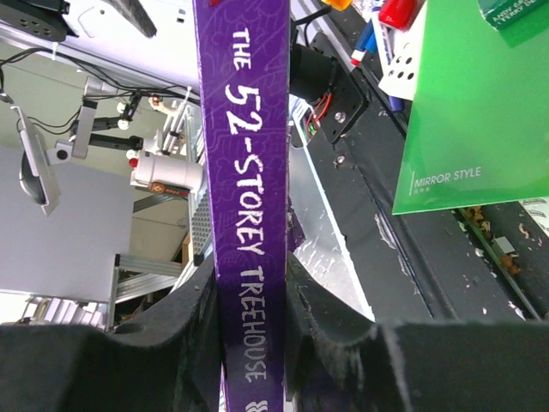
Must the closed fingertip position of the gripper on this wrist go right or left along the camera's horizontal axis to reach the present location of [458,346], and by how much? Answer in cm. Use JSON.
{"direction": "right", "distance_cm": 2.4}

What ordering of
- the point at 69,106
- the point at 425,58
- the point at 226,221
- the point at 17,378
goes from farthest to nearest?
the point at 69,106 > the point at 425,58 > the point at 226,221 > the point at 17,378

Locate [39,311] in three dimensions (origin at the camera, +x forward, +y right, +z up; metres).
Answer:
(2.054, -1.356, -0.607)

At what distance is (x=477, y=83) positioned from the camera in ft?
0.980

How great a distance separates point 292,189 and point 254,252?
0.448 m

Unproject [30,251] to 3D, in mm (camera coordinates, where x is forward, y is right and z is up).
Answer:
(2085, -1431, -268)

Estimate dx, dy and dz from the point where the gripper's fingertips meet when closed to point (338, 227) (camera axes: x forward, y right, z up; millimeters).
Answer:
(286, 82, -5)

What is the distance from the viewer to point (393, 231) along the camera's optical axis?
0.364 m

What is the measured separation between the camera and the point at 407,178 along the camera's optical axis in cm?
31.6

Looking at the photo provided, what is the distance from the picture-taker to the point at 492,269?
0.280 meters

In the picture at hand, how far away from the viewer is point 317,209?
481 mm

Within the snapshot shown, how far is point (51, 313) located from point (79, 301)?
0.585 ft

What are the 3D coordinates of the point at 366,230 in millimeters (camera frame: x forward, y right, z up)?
(394, 96, -26)

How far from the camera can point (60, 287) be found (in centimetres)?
205.8

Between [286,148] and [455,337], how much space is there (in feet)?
0.213

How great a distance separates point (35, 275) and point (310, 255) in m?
2.116

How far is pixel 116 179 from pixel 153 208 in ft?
1.292

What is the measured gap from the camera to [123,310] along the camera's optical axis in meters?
2.571

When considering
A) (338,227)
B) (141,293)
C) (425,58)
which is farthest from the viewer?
(141,293)

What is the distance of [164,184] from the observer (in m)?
0.897

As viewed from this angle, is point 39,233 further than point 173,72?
Yes

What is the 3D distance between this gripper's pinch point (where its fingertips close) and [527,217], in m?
0.238

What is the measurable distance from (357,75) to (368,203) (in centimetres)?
17.6

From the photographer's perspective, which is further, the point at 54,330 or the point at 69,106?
the point at 69,106

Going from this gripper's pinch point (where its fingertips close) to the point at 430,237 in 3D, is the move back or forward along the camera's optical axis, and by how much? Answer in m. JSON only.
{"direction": "forward", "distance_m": 0.181}

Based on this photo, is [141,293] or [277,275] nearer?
[277,275]

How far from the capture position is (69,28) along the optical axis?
424mm
